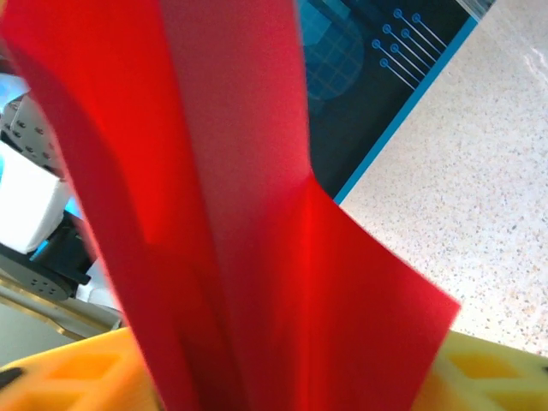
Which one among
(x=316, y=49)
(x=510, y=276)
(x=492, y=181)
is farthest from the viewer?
(x=316, y=49)

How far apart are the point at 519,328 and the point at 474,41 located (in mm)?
571

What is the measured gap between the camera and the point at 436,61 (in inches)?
29.55

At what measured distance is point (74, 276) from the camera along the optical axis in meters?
0.415

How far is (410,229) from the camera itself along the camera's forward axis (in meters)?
0.488

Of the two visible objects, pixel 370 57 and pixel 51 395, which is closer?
pixel 51 395

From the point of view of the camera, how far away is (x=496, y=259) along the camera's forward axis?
13.59 inches

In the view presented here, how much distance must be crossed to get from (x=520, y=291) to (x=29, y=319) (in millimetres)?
3300

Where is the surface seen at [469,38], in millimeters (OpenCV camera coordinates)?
(386, -339, 658)

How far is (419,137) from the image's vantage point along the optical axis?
0.611 meters

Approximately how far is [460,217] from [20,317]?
3.267m

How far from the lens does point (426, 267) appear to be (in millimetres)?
420

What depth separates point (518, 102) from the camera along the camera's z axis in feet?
1.456

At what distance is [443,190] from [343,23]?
1.457 ft

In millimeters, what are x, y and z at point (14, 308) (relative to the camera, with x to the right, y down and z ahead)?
(-2086, 797, 2650)

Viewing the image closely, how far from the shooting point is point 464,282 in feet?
1.185

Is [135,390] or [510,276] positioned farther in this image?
[510,276]
